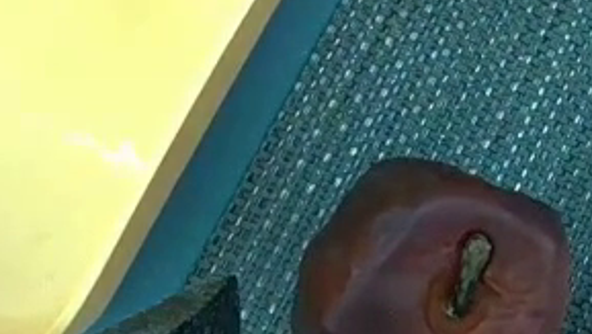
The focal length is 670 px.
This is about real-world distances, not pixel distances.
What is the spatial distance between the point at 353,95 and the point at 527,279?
97 millimetres

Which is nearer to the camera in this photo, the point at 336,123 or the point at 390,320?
the point at 390,320

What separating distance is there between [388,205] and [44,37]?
0.134m

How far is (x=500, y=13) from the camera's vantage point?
0.210 meters

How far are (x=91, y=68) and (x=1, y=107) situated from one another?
0.093 ft

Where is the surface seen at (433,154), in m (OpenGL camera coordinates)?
(0.043, 0.004, -0.204)

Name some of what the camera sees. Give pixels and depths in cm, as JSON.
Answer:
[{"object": "dark-red fruit", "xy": [435, 294], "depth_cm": 12.9}]

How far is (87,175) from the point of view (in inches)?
8.31

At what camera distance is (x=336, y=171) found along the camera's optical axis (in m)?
0.206

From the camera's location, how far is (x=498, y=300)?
128 millimetres

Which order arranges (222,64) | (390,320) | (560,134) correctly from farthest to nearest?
(560,134) → (222,64) → (390,320)

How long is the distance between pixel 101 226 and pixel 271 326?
0.190 feet

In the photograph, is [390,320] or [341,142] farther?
[341,142]

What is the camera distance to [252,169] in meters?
0.208

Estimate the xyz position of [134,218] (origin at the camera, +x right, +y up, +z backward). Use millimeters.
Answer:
(-36, -12, -162)

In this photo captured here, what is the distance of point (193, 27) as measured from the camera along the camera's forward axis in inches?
8.50

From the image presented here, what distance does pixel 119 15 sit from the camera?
0.218 meters

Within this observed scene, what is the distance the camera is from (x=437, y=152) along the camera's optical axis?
0.669ft
